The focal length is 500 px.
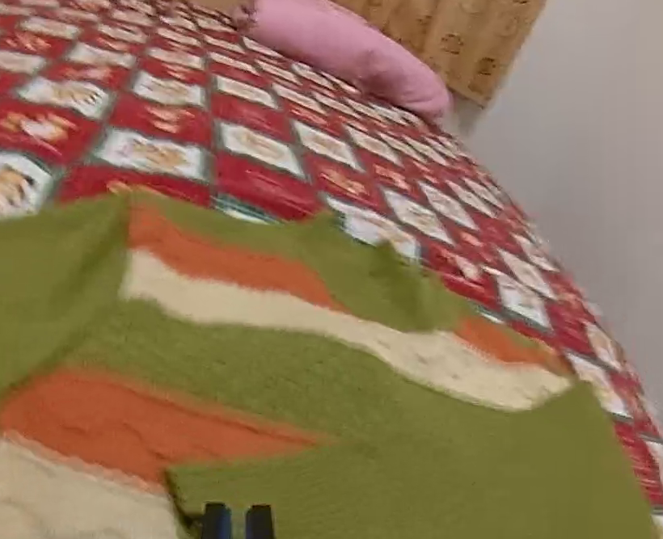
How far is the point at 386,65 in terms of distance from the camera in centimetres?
114.3

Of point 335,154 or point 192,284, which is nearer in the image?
point 192,284

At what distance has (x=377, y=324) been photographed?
11.24 inches

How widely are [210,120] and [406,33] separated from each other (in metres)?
1.335

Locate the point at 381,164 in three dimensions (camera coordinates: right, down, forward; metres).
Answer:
(0.067, -0.138, 0.636)

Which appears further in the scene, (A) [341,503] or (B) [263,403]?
(B) [263,403]

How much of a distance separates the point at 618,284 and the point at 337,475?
4.518ft

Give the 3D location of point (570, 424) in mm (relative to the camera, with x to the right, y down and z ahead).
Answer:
(175, 97, 312)

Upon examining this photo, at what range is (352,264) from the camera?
333 mm

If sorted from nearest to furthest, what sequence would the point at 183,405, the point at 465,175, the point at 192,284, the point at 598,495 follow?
the point at 183,405, the point at 192,284, the point at 598,495, the point at 465,175

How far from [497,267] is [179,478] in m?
0.505

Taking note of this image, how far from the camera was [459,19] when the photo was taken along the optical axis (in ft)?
5.092

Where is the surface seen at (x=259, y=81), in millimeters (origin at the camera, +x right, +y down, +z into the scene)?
(-96, -292, 716)

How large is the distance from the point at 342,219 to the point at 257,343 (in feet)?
0.651

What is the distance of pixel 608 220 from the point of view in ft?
4.395

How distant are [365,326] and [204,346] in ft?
0.347

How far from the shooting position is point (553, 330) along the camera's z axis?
498mm

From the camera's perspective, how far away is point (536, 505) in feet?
0.726

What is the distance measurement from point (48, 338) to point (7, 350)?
18mm

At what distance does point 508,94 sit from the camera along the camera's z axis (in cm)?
178.5

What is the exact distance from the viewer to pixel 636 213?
125.4cm

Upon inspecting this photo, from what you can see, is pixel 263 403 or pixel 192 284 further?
pixel 192 284

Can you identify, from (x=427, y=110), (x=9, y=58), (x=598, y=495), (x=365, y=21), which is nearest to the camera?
(x=598, y=495)
